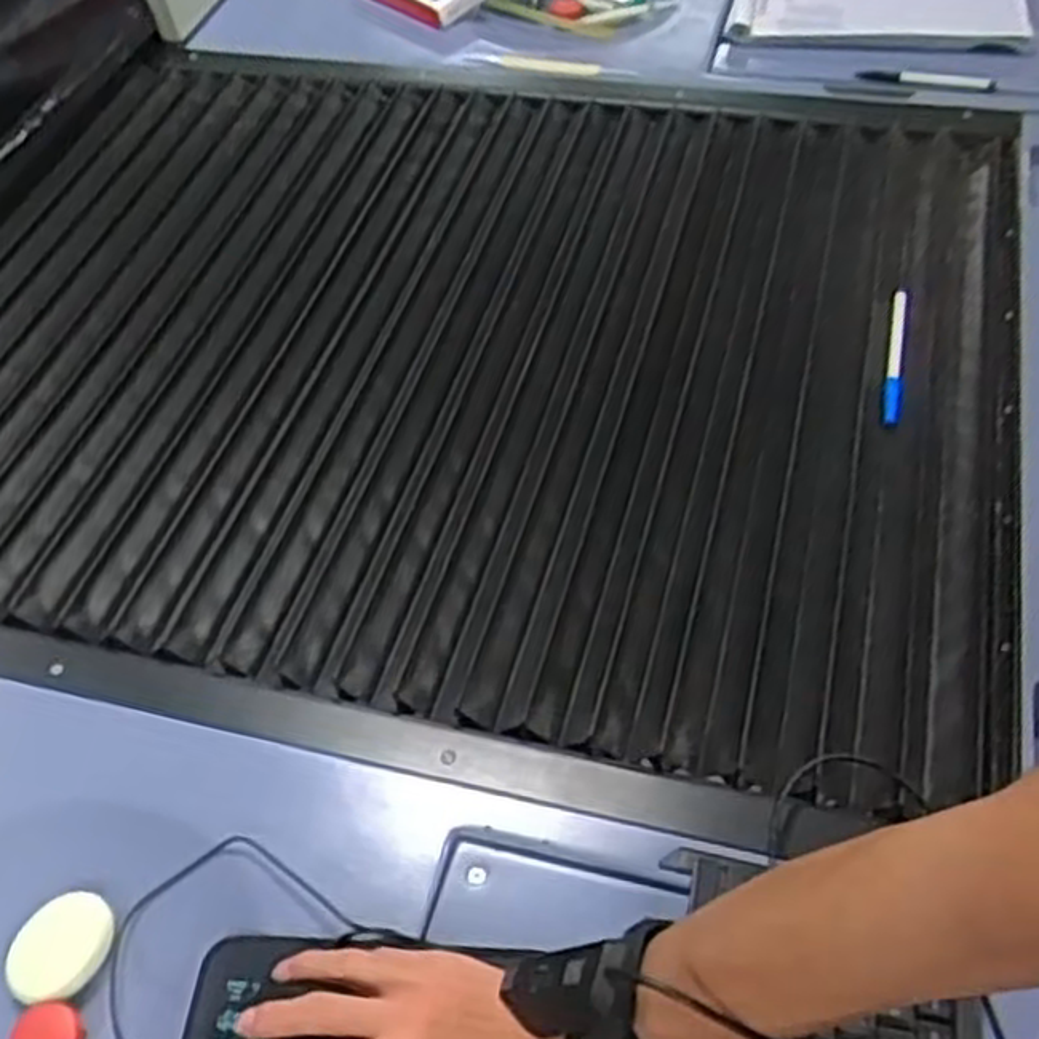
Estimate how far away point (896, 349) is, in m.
0.877
